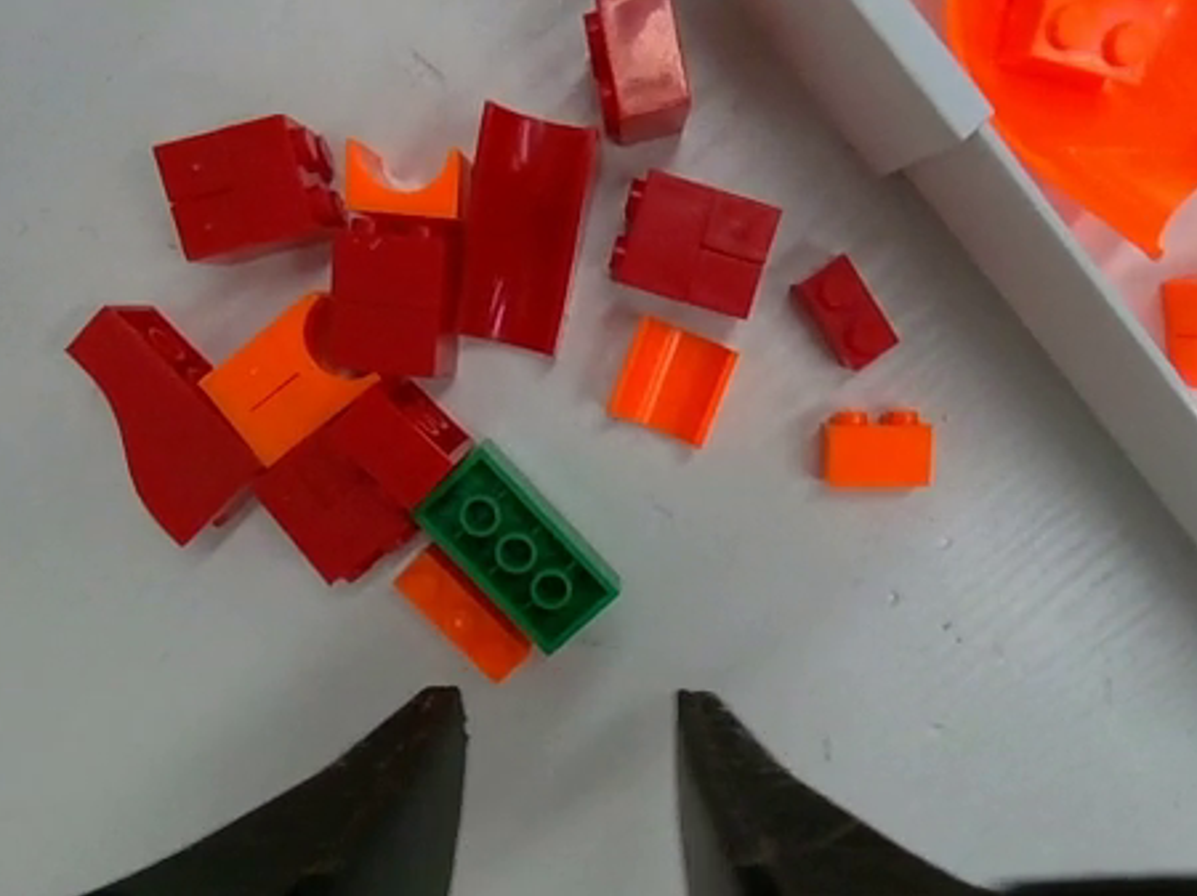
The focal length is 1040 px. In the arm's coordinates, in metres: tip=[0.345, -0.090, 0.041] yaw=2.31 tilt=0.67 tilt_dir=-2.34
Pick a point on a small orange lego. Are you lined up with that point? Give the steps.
Small orange lego: pixel (881, 450)
Spot straight below the gripper: (576, 655)
Error right in the picture ≈ 0.048 m
Error up in the picture ≈ 0.035 m
Picture right, in the arm's axes = (cos(yaw), sin(yaw)) = (cos(2.31), sin(2.31)) = (-0.674, 0.739)
Picture up, in the arm's axes = (-sin(yaw), cos(yaw)) = (-0.739, -0.674)
Move = error right · picture right + error up · picture up = 0.048 · (-0.674, 0.739) + 0.035 · (-0.739, -0.674) = (-0.058, 0.012) m
Goal = tip + move = (0.345, -0.090) + (-0.058, 0.012) = (0.287, -0.078) m
Distance to move = √((-0.058)² + 0.012²) = 0.059 m
Lined up (within 0.02 m)? 0.059 ≥ 0.02, so no
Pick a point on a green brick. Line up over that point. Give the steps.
Green brick: pixel (485, 517)
Spot straight below the gripper: (576, 655)
Error right in the picture ≈ -0.013 m
Error up in the picture ≈ 0.026 m
Picture right, in the arm's axes = (cos(yaw), sin(yaw)) = (cos(2.31), sin(2.31)) = (-0.674, 0.739)
Picture up, in the arm's axes = (-sin(yaw), cos(yaw)) = (-0.739, -0.674)
Move = error right · picture right + error up · picture up = -0.013 · (-0.674, 0.739) + 0.026 · (-0.739, -0.674) = (-0.010, -0.027) m
Goal = tip + move = (0.345, -0.090) + (-0.010, -0.027) = (0.335, -0.117) m
Distance to move = √((-0.010)² + (-0.027)²) = 0.029 m
Already lined up (within 0.02 m)? 0.029 ≥ 0.02, so no
